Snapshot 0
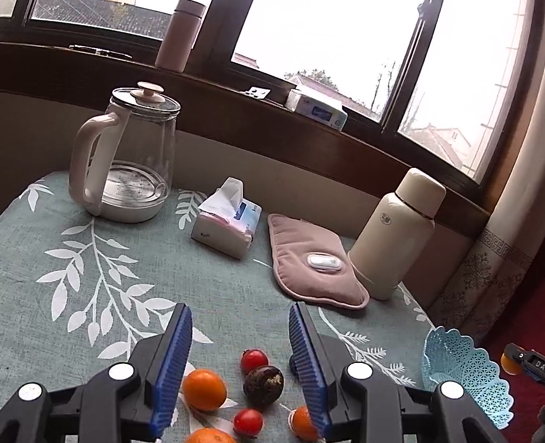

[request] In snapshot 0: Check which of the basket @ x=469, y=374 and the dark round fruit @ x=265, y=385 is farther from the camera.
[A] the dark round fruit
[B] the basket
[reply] B
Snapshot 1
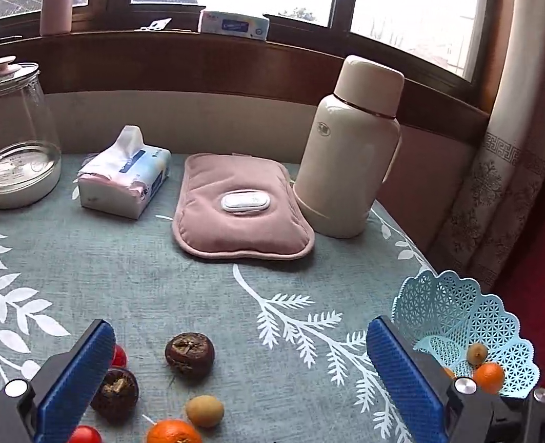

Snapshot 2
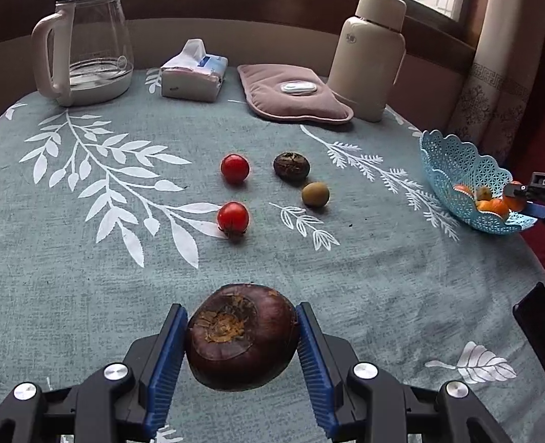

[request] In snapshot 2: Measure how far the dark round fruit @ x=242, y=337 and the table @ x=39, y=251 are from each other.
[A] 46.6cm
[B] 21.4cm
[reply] B
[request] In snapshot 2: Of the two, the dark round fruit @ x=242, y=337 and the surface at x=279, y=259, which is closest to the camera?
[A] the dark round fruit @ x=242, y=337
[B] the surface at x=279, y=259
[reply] A
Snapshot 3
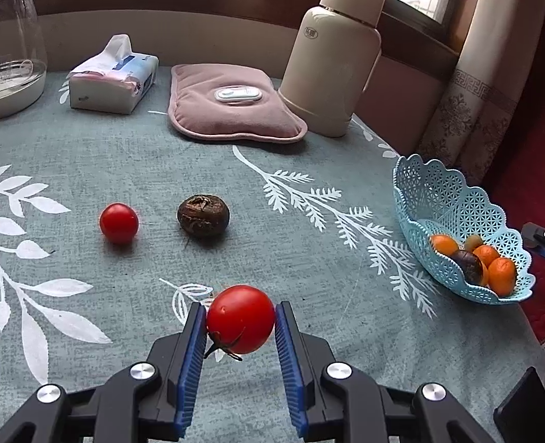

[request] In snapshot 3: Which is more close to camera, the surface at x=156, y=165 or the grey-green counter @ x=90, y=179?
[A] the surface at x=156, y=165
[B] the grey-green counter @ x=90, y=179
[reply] B
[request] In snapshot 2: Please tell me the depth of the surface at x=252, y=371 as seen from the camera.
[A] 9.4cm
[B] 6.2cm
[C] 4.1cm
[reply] A
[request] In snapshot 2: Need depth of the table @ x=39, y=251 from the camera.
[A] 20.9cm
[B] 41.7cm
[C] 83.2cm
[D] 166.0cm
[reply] A
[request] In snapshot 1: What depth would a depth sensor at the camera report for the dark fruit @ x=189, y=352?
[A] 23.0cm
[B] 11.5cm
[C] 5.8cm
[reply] A
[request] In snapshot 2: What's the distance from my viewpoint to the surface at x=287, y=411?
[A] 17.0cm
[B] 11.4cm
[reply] A
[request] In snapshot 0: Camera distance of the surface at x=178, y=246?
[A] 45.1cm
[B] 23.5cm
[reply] A
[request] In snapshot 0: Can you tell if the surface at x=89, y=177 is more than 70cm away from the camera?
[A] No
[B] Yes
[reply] A
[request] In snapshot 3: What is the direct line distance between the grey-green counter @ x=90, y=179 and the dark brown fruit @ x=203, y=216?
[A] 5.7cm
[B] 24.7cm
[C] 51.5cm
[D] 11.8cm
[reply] D
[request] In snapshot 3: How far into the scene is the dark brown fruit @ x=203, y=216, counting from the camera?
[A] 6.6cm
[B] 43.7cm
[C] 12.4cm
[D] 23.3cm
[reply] D
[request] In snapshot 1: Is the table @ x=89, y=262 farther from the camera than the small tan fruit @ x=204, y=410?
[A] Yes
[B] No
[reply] A
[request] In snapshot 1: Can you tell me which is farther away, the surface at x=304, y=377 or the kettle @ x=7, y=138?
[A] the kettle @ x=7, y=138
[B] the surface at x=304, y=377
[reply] A
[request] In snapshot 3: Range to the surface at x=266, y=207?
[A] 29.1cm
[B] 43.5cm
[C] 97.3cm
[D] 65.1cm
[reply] A
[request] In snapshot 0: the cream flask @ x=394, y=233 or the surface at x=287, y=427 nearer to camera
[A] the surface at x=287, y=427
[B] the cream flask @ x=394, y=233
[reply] A
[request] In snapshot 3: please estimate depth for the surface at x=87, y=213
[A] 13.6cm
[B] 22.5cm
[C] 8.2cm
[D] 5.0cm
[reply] B
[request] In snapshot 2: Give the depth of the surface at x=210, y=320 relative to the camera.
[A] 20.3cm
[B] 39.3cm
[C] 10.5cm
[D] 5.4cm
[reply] C
